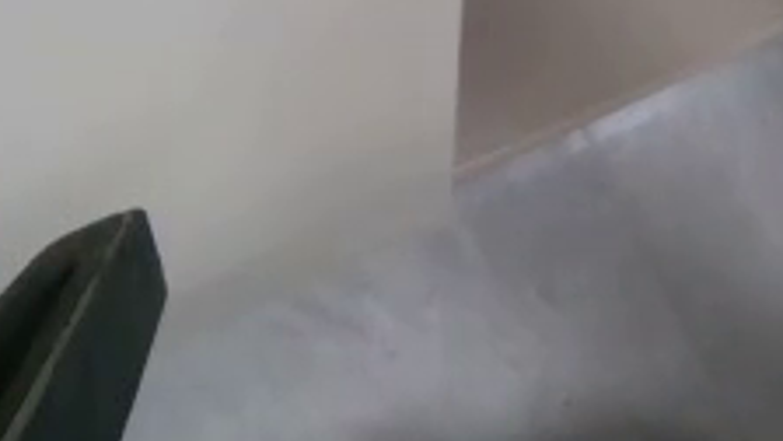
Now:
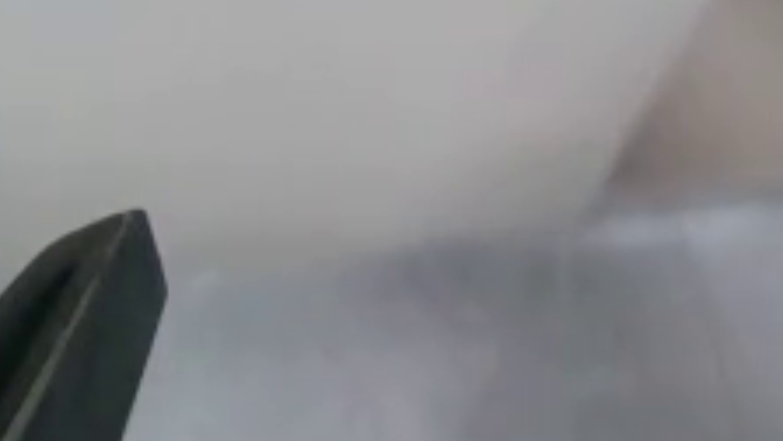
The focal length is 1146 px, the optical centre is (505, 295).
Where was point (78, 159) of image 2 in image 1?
out of view
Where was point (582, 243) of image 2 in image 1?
[475, 198]
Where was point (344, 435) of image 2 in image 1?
out of view
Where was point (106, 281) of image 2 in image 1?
on the gripper
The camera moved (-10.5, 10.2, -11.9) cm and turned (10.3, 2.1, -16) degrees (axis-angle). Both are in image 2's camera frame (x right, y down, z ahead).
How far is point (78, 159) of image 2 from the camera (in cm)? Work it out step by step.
Same point in image 1: out of view, so can't triangulate
Depth ≈ 53.4 cm
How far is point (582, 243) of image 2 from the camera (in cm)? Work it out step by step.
Same point in image 1: (475, 198)
Lens distortion: small
Without the rotation = (475, 198) rotated by (-10.3, -2.1, 16) degrees = (433, 392)
Parallax in x = 433 − 582 = -149 px
Pixels from centre = 433 − 505 = -72 px
Depth = (focal length × move right − pixels from centre × move ahead) ÷ parallax = (1146 × (-10.5) − (-72) × (-11.9)) ÷ (-149) = (-12033 − 856.8) ÷ (-149) = -12889.8 ÷ (-149) = 86.5 cm
